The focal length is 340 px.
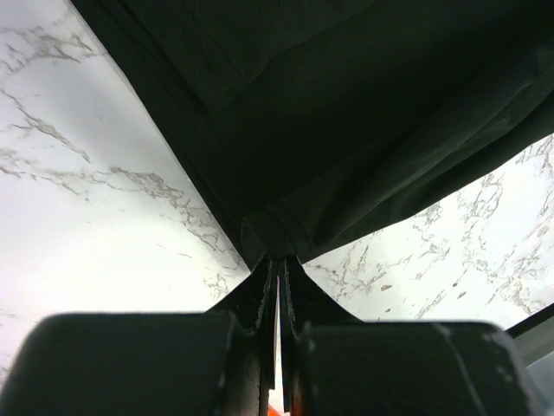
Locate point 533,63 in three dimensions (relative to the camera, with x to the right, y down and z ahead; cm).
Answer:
(14.1, -8.2, 18.8)

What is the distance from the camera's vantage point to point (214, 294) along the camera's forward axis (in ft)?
0.706

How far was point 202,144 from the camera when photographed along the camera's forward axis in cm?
15.8

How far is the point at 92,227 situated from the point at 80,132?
4.8 centimetres

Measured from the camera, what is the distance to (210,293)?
0.214 m

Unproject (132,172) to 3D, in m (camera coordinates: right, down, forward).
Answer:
(-0.068, -0.017, 0.155)

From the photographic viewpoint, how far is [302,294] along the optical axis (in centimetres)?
9.0

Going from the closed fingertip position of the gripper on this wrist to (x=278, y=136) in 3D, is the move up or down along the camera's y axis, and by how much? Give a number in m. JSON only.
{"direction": "up", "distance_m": 0.055}

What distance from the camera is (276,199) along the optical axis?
18.8 centimetres

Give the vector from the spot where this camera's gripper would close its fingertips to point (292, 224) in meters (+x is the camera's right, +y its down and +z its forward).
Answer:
(0.007, -0.011, 0.035)

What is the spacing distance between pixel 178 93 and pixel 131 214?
0.065 meters

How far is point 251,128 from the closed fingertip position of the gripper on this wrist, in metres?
0.060

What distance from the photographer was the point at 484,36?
180mm

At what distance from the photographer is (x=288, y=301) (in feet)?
0.283

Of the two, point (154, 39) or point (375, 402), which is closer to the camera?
point (375, 402)

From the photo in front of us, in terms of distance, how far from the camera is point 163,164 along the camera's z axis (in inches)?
6.22

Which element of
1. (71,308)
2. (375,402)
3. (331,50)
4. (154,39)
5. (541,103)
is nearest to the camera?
(375,402)

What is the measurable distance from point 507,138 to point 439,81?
2.88 inches

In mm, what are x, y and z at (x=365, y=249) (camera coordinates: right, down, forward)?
(59, 28, 239)

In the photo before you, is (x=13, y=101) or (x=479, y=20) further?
(x=479, y=20)

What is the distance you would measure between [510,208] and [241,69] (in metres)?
0.247

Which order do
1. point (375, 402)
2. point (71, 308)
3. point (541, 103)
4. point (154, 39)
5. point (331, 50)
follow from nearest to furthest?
point (375, 402) → point (154, 39) → point (331, 50) → point (71, 308) → point (541, 103)

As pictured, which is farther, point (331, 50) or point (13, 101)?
point (331, 50)

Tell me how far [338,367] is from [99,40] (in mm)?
140

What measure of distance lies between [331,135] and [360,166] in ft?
0.087

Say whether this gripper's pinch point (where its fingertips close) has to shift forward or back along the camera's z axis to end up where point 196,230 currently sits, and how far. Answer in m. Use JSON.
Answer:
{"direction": "forward", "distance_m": 0.035}

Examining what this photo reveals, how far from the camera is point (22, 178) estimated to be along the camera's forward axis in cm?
14.1
